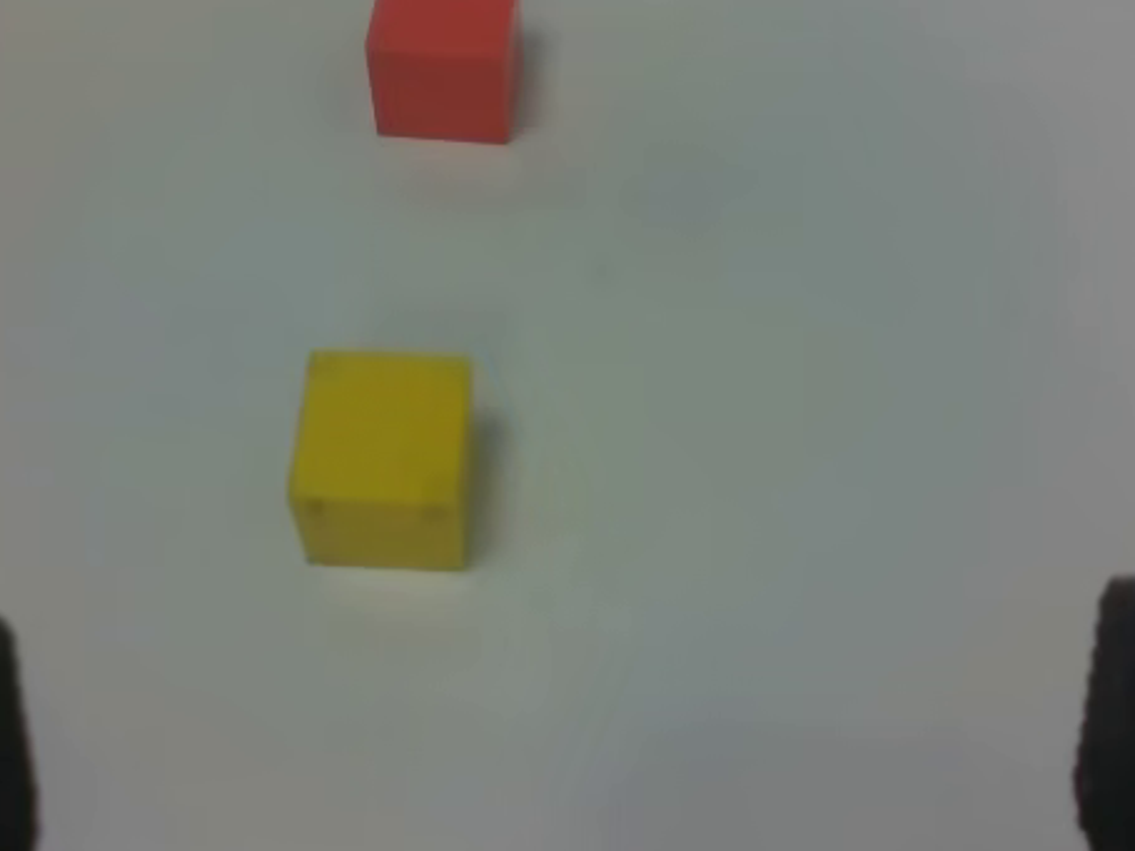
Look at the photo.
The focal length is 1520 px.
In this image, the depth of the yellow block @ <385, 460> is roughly 36 cm.
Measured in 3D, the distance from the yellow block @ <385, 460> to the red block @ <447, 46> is 13 cm.
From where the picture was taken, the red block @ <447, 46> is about 44 cm away.
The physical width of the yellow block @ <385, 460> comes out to 4 cm.
